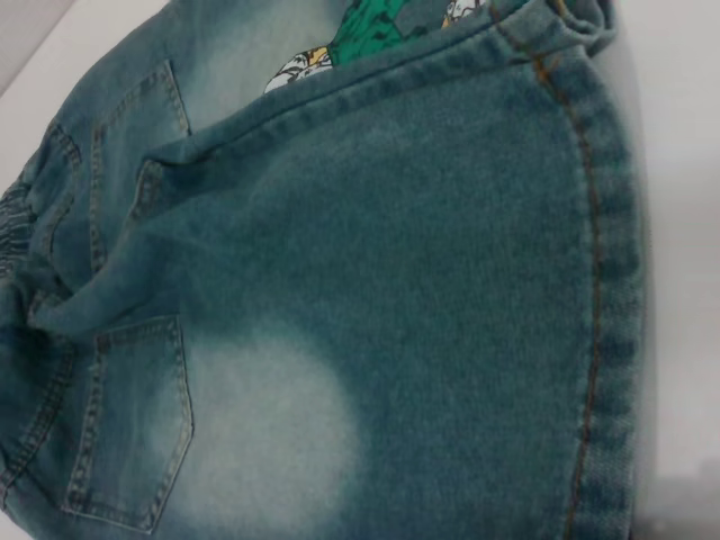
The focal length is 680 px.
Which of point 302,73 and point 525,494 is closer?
point 525,494

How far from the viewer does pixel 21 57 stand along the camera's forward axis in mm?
673

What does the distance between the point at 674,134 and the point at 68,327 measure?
364 millimetres

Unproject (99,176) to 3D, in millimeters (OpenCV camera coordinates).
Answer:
(-190, -69, 480)

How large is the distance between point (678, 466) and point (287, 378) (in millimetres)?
166

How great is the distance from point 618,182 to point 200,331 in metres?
0.22

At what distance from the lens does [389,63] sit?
0.849 feet

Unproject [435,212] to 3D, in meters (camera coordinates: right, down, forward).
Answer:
(0.024, -0.023, 0.247)

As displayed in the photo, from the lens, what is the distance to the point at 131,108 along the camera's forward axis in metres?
0.45

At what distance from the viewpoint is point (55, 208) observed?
0.51m

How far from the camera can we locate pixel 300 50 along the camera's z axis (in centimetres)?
32.6

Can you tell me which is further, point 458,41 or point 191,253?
point 191,253

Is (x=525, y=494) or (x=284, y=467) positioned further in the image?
(x=284, y=467)

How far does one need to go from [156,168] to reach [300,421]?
15.1 centimetres

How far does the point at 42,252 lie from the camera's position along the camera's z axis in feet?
1.63

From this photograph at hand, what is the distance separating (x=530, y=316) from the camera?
21.6cm

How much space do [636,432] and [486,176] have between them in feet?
0.31

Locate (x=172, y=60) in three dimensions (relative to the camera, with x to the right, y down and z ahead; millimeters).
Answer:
(-121, -131, 418)

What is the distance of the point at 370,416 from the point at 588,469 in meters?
0.09

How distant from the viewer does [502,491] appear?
216 mm

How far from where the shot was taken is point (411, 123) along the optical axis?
0.26 metres
